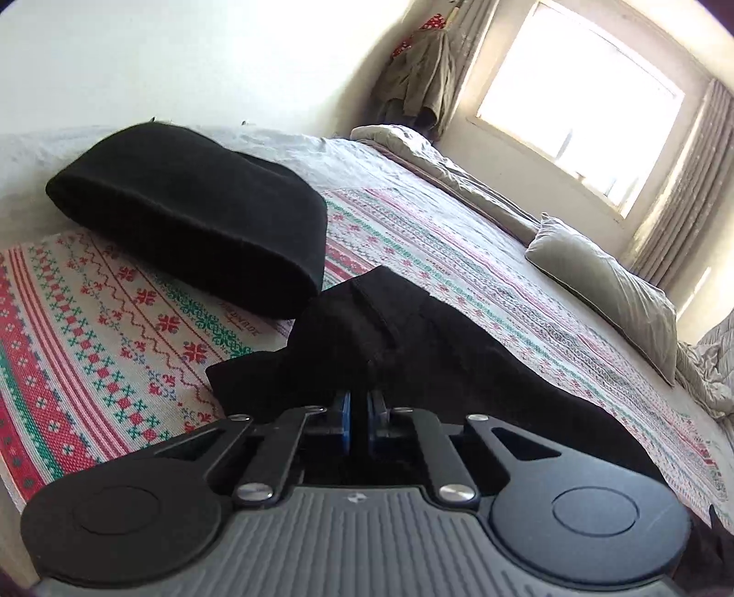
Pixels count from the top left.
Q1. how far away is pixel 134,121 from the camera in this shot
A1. Roughly 86.1 cm

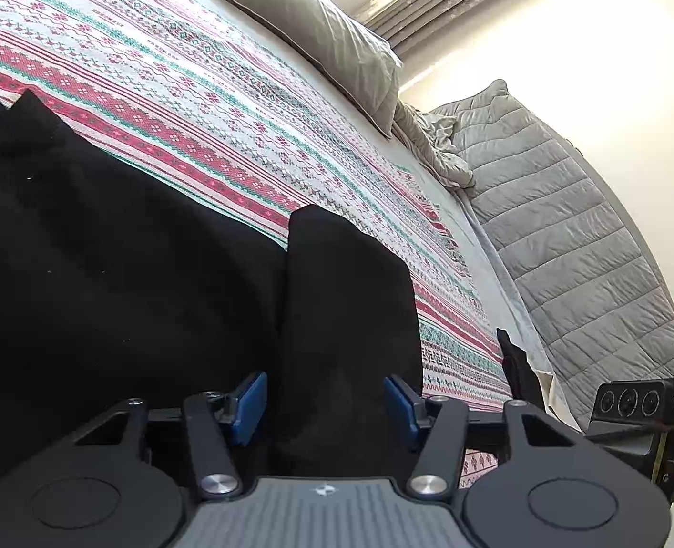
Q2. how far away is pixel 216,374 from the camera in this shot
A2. Roughly 12.5 cm

